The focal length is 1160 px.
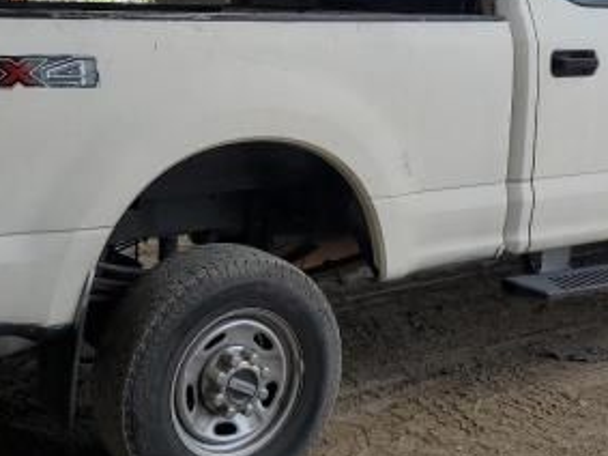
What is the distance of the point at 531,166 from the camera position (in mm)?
4356

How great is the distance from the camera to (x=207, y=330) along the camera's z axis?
363 centimetres

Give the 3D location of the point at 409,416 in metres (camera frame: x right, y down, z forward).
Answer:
(0.41, 0.72, 4.53)

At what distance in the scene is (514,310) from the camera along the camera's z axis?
5.86 metres

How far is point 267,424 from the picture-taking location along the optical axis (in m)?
3.85

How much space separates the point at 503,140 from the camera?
424 centimetres

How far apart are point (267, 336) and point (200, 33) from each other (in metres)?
1.01

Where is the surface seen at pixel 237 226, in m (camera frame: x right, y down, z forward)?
(-0.24, -0.01, 4.29)

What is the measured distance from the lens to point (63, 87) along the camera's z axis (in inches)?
126

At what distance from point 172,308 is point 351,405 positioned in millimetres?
1344

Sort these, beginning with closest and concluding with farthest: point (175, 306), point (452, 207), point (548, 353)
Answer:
point (175, 306) < point (452, 207) < point (548, 353)

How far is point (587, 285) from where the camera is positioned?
4.54 metres

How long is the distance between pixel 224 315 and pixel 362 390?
130 cm

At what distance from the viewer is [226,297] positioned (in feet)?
11.9

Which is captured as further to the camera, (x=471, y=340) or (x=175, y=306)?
(x=471, y=340)

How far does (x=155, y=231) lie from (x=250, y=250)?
1.31 feet

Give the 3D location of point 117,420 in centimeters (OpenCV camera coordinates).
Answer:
(-55, 57, 349)

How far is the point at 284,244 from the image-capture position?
14.7 ft

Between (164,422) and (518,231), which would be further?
(518,231)

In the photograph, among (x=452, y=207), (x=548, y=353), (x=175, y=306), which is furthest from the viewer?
(x=548, y=353)

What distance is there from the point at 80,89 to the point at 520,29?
1766mm

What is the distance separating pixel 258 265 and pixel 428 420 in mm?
1168
